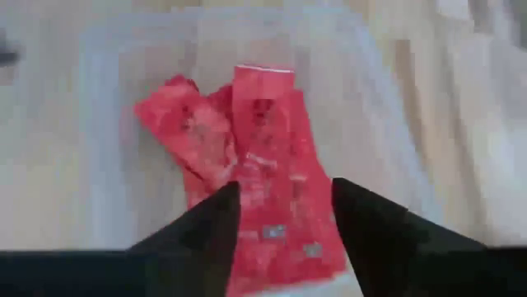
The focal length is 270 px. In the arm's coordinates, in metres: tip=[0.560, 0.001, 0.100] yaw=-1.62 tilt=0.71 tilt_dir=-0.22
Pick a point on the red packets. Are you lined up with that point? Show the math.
Red packets: pixel (248, 181)
Where the gripper would land, going straight down: (263, 213)
Gap right in the image ≈ -0.011 m
Gap up in the image ≈ 0.021 m
Image right, in the arm's axes = (cos(yaw), sin(yaw)) = (cos(-1.62), sin(-1.62)) = (-0.049, -0.999)
Image up, in the arm's axes = (-sin(yaw), cos(yaw)) = (0.999, -0.049)
Move = gap right × image right + gap up × image up = -0.011 × (-0.049, -0.999) + 0.021 × (0.999, -0.049) = (0.022, 0.010) m
New position = tip + move = (0.560, 0.001) + (0.022, 0.010) = (0.582, 0.011) m
Length of the move = √(0.022² + 0.010²) = 0.024 m
Lined up (within 0.02 m)? 0.024 ≥ 0.02, so no
